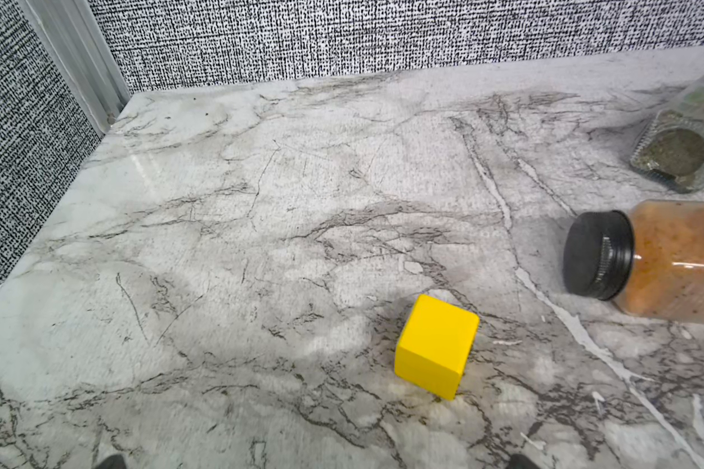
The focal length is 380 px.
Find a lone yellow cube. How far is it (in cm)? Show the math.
Pixel: (438, 346)
Opposite edges: (419, 386), (452, 305)
Apparent size = sqrt((452 - 419)^2 + (386 - 305)^2) = 87 px
Real size: about 4.0 cm
Depth = focal length * real size / apparent size = 380 * 4.0 / 87 = 17.5 cm
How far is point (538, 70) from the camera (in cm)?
34.5
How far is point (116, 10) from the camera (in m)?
0.382
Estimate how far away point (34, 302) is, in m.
0.248
